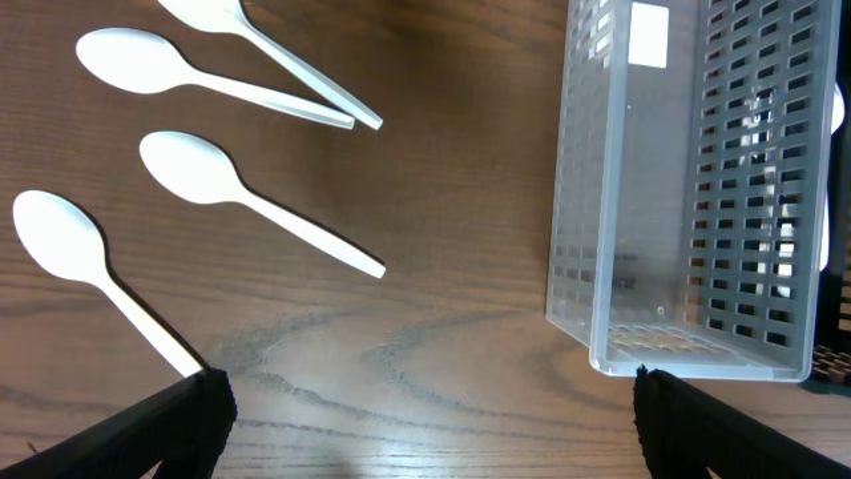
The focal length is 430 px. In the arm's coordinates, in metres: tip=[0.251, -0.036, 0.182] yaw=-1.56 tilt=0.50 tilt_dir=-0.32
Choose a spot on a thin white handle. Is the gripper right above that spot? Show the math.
Thin white handle: pixel (299, 226)
Going straight down, the gripper lands at: (376, 295)
Error right in the image ≈ -0.049 m
Error up in the image ≈ 0.045 m
Image right, in the arm's axes = (cos(yaw), sin(yaw)) = (cos(-1.56), sin(-1.56)) = (0.011, -1.000)
Image up, in the arm's axes = (-sin(yaw), cos(yaw)) = (1.000, 0.011)
Move = error right * image right + error up * image up = -0.049 * (0.011, -1.000) + 0.045 * (1.000, 0.011) = (0.044, 0.049) m
Target = tip + move = (0.251, -0.036) + (0.044, 0.049) = (0.295, 0.013) m
Distance to move = sqrt(0.044^2 + 0.049^2) = 0.066 m
Lined up (within 0.02 m)? 0.066 >= 0.02, so no
